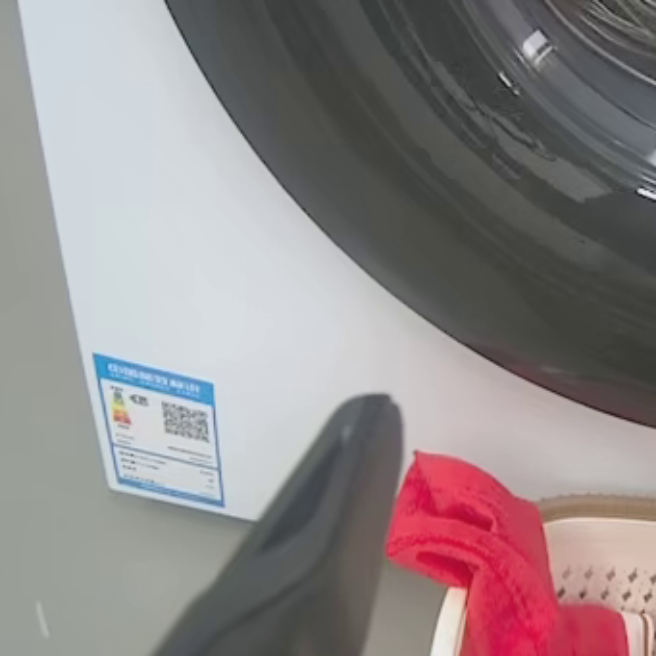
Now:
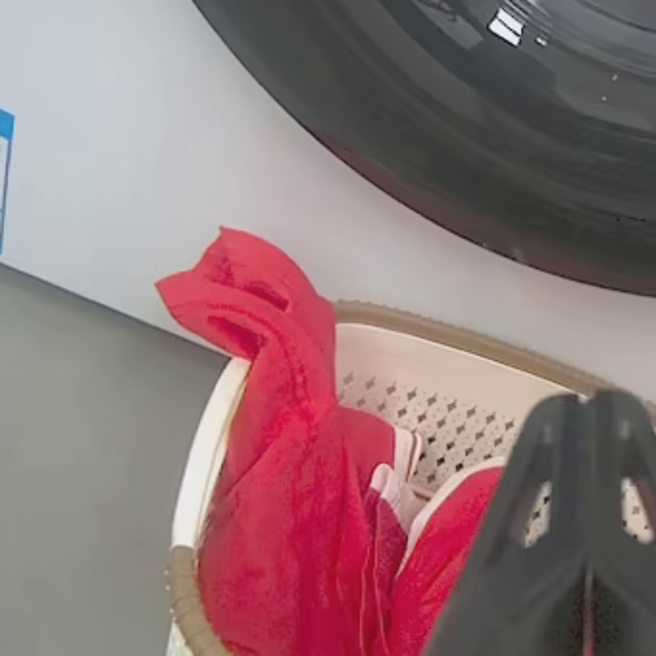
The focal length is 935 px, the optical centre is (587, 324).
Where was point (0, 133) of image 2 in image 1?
[204, 401]
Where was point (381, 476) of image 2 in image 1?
out of view
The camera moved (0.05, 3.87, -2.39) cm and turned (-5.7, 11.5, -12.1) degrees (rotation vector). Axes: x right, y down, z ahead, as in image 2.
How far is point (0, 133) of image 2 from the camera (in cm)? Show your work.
In image 1: (204, 401)
Lens distortion: too large to triangulate
Depth ≈ 47.5 cm
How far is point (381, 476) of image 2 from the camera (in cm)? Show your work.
In image 1: out of view, so can't triangulate
Depth ≈ 50.6 cm
